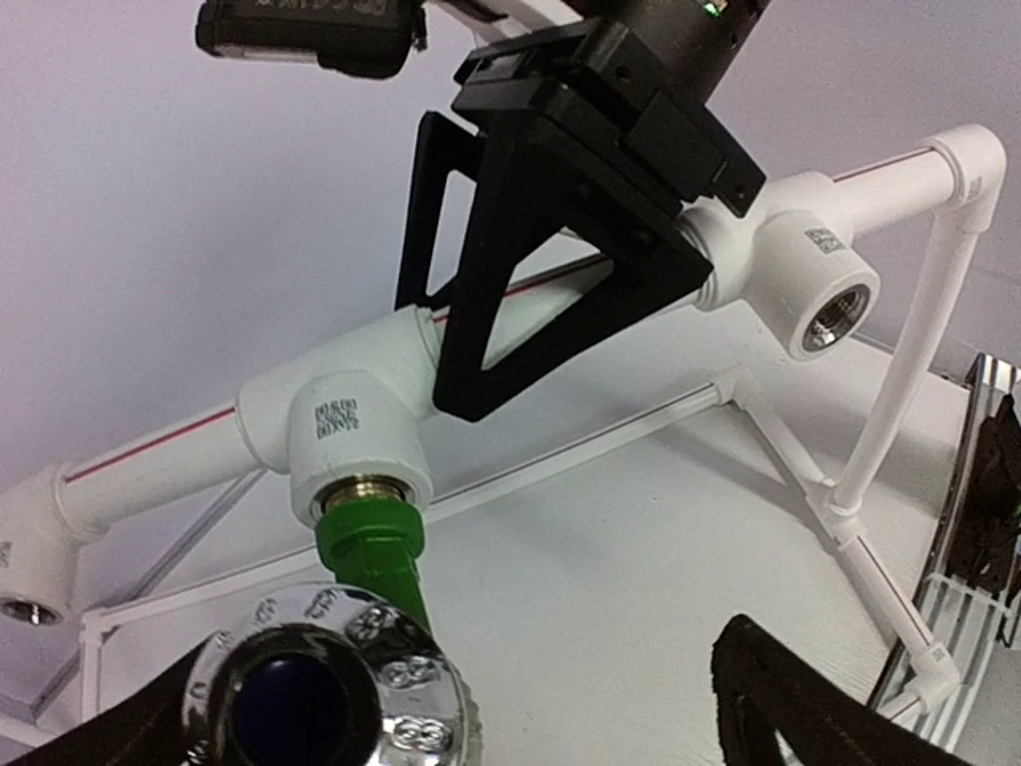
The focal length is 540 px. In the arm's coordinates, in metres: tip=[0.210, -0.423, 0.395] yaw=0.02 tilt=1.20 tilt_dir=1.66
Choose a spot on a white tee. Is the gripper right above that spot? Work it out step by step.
White tee: pixel (343, 418)
Where the gripper would land: (588, 748)
Error right in the picture: about -0.039 m
Error up in the picture: about 0.057 m
Picture right, in the arm's axes = (cos(yaw), sin(yaw)) = (cos(0.02), sin(0.02)) = (1.000, 0.020)
Picture up, in the arm's axes = (-sin(yaw), cos(yaw)) = (-0.020, 1.000)
Move = error right * picture right + error up * picture up = -0.039 * (1.000, 0.020) + 0.057 * (-0.020, 1.000) = (-0.040, 0.056) m
Goal = tip + move = (0.210, -0.423) + (-0.040, 0.056) = (0.170, -0.367) m
Length of the move = sqrt((-0.040)^2 + 0.056^2) = 0.069 m
Lined up (within 0.02 m)? 0.069 >= 0.02, so no
